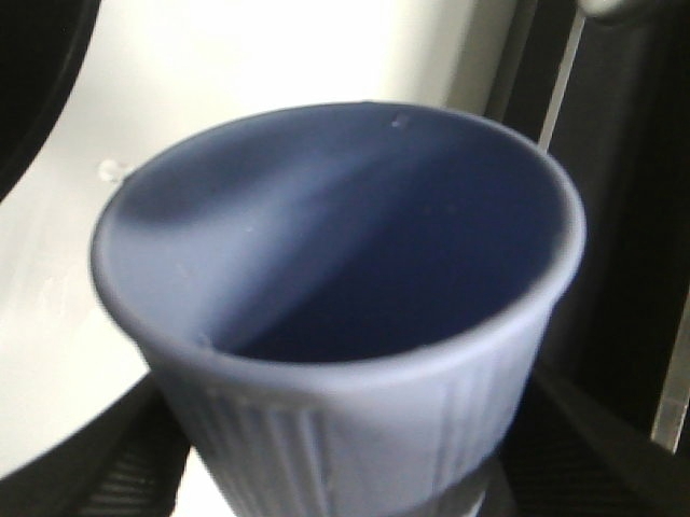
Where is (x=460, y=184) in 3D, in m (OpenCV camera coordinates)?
(0.026, -0.014, 0.121)

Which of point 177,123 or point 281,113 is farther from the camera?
point 177,123

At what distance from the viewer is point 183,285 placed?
118 mm

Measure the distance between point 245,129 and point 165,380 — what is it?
68 millimetres

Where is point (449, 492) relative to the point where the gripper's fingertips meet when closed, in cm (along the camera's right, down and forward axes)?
(1.7, 1.2, -2.4)

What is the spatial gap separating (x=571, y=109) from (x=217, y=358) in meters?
0.279

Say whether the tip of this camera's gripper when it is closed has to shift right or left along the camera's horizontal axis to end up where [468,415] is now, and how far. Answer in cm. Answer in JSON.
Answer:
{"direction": "right", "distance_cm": 1.7}

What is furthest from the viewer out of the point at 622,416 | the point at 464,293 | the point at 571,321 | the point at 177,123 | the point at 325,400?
the point at 177,123

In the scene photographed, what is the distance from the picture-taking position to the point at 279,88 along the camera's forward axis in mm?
341

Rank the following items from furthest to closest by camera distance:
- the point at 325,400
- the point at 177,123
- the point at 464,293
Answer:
the point at 177,123 → the point at 464,293 → the point at 325,400

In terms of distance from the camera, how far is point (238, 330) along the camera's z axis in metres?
0.137

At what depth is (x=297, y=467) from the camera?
0.079m

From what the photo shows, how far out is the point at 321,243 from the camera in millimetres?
148

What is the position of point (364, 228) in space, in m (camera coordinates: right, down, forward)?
(0.004, -0.005, 0.147)

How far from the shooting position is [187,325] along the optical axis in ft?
0.389

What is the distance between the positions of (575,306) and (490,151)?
9.23 inches

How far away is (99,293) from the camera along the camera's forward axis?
81mm

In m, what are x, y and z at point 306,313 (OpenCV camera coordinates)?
(-0.012, 0.019, 0.153)

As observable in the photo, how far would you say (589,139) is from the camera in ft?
1.008

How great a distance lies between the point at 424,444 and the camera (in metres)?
0.079

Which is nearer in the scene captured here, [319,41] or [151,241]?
[151,241]

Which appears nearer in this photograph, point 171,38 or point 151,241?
point 151,241

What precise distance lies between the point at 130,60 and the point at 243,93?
0.238 ft

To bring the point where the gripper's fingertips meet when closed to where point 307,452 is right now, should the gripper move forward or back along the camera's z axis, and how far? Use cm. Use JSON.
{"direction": "back", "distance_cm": 4.2}

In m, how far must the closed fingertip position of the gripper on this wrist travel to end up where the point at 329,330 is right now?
0.040

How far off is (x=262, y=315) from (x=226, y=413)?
7.2 centimetres

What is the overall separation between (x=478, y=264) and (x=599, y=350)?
0.714ft
